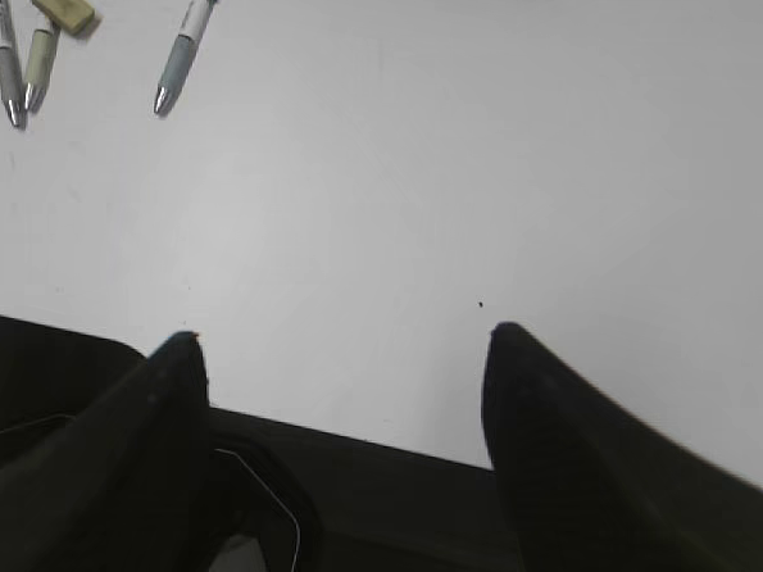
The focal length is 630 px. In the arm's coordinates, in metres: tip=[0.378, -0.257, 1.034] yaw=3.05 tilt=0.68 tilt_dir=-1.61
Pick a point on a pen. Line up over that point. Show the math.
Pen: pixel (192, 33)
Going straight down, the gripper lands at: (361, 390)
Gap right in the image: about -0.105 m
Gap up in the image: about 0.225 m
Image right, in the arm's axes = (cos(yaw), sin(yaw)) = (cos(3.05), sin(3.05)) = (-0.996, 0.091)
Image up, in the arm's axes = (-sin(yaw), cos(yaw)) = (-0.091, -0.996)
Move = gap right * image right + gap up * image up = -0.105 * (-0.996, 0.091) + 0.225 * (-0.091, -0.996) = (0.084, -0.234) m
Goal = tip + move = (0.378, -0.257) + (0.084, -0.234) = (0.462, -0.491) m
Distance to move = sqrt(0.084^2 + (-0.234)^2) = 0.249 m
Already lined up (within 0.02 m)? 0.249 >= 0.02, so no
